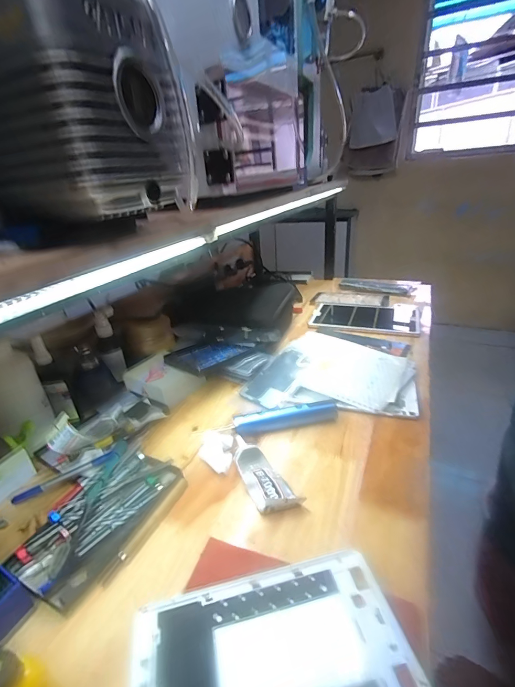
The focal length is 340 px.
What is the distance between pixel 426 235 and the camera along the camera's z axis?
1.80 meters

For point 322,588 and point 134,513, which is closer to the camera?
point 322,588

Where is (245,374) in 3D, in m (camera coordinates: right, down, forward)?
(-0.022, 0.056, 0.592)

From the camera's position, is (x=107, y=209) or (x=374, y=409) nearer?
(x=107, y=209)

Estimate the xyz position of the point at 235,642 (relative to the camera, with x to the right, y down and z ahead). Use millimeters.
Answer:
(-17, 234, 258)

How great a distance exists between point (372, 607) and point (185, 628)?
0.15m

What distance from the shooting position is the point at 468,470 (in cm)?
154.7

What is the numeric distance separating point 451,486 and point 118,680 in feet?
5.22

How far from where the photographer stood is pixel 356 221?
6.229ft

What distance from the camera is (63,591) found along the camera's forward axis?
300mm

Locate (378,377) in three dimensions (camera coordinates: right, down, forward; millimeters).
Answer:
(202, 58, 567)

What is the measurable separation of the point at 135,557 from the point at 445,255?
6.329 ft

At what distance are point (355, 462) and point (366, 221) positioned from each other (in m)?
1.74

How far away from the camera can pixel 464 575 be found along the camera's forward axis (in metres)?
0.95

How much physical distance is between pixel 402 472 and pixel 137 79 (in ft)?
1.50

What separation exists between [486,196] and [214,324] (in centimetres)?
165.6

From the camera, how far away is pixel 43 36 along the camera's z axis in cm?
18.0

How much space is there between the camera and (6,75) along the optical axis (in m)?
0.20

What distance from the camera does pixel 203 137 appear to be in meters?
0.42

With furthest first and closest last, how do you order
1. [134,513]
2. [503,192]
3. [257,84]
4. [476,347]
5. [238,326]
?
1. [476,347]
2. [503,192]
3. [238,326]
4. [257,84]
5. [134,513]

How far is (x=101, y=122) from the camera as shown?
20.6cm

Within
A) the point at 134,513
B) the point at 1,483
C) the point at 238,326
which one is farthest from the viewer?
the point at 238,326

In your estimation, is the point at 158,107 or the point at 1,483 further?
the point at 1,483
